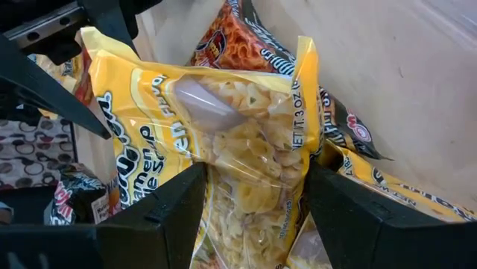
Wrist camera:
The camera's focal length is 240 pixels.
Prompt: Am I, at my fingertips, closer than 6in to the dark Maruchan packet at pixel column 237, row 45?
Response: Yep.

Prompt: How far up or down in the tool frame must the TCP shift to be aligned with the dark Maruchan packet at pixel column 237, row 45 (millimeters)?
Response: Up: 54mm.

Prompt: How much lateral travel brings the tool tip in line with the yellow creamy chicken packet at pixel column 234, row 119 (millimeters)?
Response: Left: 11mm.

